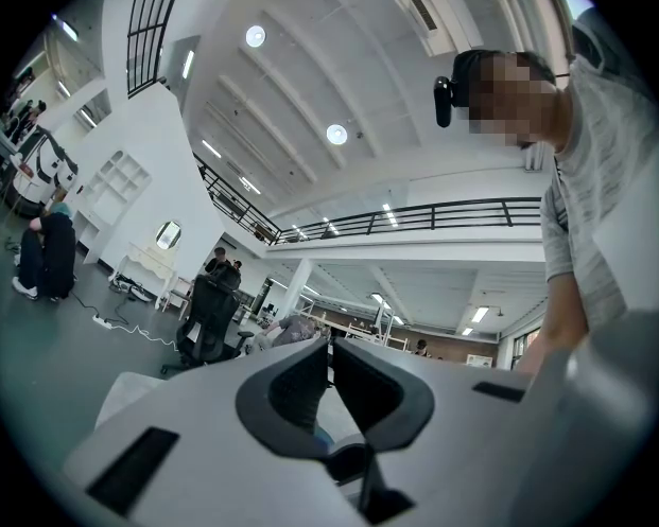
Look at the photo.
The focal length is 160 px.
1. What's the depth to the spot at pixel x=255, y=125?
450.4 centimetres
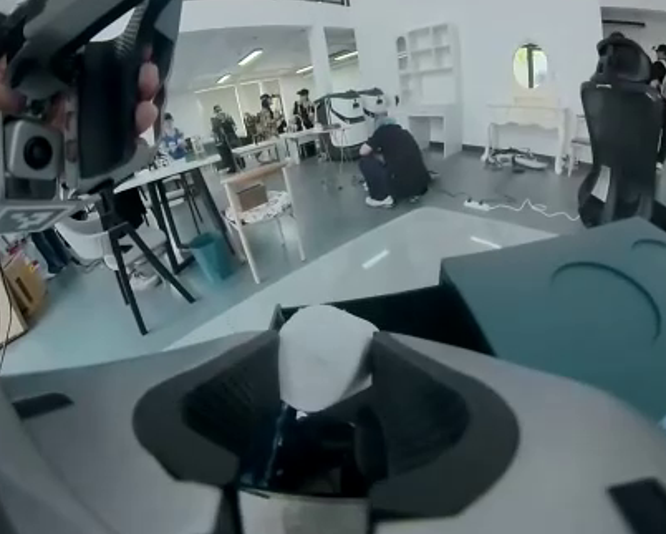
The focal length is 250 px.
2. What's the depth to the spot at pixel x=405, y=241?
40.0 centimetres
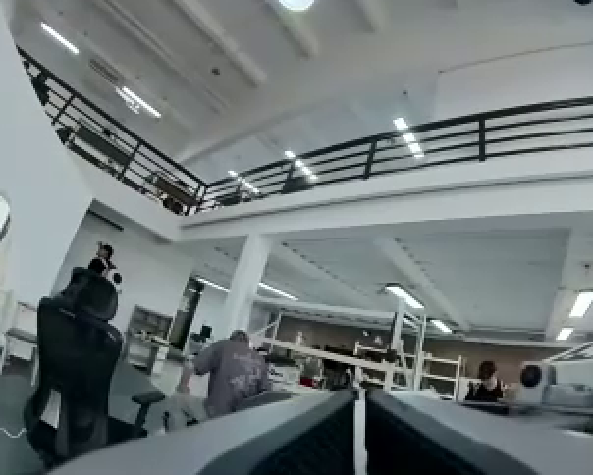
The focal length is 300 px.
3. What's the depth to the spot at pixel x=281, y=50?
541.8 centimetres
